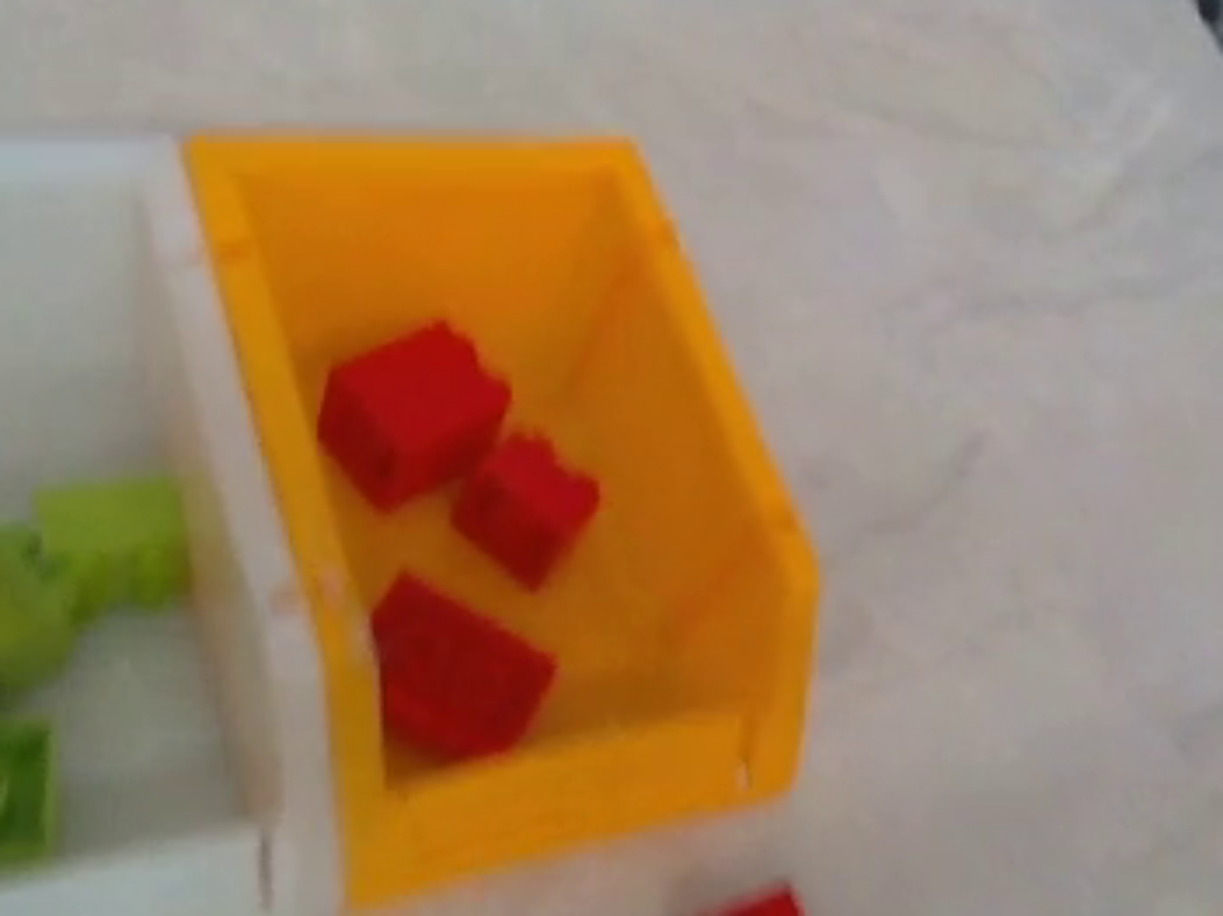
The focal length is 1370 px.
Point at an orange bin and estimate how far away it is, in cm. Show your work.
Position in the image: (674, 621)
Edges: (454, 143), (604, 837)
Size in pixels = √((604 − 454)² + (837 − 143)²) = 710 px
Physical size ≈ 18.2 cm
Depth = focal length × physical size ÷ size in pixels = 1370 × 18.2 ÷ 710 = 35.1 cm
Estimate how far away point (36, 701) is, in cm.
32.6
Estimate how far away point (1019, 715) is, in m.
0.440
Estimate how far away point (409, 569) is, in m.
0.377
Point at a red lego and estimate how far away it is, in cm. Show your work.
Position in the image: (409, 412)
Edges: (342, 465), (476, 359)
Size in pixels = √((476 − 342)² + (465 − 359)²) = 171 px
Physical size ≈ 4.7 cm
Depth = focal length × physical size ÷ size in pixels = 1370 × 4.7 ÷ 171 = 37.7 cm
